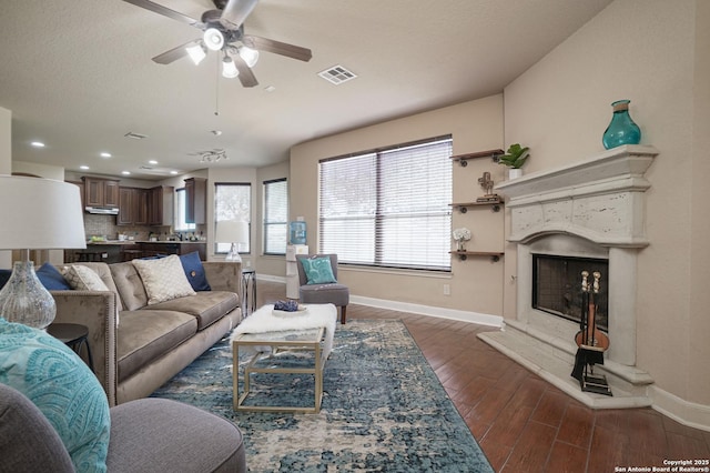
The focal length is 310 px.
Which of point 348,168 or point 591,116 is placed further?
point 348,168

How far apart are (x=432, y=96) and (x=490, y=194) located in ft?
4.52

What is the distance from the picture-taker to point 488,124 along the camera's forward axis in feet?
12.4

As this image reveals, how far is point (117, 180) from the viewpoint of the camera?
328 inches

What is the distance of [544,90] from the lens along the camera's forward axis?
9.86 ft

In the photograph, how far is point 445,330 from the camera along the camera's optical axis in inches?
139

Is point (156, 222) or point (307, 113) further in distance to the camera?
point (156, 222)

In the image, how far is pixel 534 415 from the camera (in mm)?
1882

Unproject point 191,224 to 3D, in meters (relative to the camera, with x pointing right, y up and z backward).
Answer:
(-4.27, 0.30, -8.16)

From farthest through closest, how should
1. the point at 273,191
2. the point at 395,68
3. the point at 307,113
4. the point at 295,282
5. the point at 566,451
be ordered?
1. the point at 273,191
2. the point at 295,282
3. the point at 307,113
4. the point at 395,68
5. the point at 566,451

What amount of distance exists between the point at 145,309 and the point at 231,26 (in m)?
2.24

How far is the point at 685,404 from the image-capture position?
182 centimetres

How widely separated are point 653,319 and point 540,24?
7.70ft

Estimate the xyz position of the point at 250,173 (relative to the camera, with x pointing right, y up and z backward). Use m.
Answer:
(-2.55, 1.53, -7.61)

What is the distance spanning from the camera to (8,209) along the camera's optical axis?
1.22 m

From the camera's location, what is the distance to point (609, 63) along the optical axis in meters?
2.34

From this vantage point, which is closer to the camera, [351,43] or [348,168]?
[351,43]

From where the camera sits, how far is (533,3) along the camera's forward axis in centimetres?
232

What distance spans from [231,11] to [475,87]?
106 inches

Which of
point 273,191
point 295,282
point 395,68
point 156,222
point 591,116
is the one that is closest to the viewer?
point 591,116

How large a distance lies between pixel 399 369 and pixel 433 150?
9.60 feet

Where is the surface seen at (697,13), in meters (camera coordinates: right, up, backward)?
(1.99, 1.29, -1.82)

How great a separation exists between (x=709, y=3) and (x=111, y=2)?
12.6 feet
